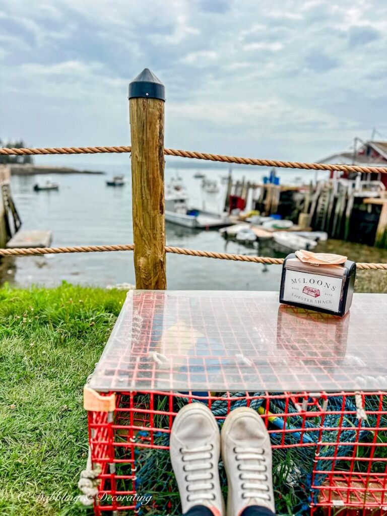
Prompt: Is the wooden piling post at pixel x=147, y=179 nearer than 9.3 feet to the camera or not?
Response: yes

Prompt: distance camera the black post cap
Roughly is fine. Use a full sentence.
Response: The distance between the lens and the black post cap is 7 feet.

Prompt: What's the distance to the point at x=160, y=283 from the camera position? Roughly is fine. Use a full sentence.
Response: From the viewpoint of this photo, the point at x=160, y=283 is 8 feet away.

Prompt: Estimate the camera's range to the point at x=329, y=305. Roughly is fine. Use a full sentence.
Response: The camera's distance to the point at x=329, y=305 comes out to 7 feet.

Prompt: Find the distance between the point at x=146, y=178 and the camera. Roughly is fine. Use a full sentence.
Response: Measured from the camera, the point at x=146, y=178 is 7 feet away.

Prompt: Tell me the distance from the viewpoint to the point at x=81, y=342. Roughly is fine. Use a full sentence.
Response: The camera depth at the point at x=81, y=342 is 8 feet.

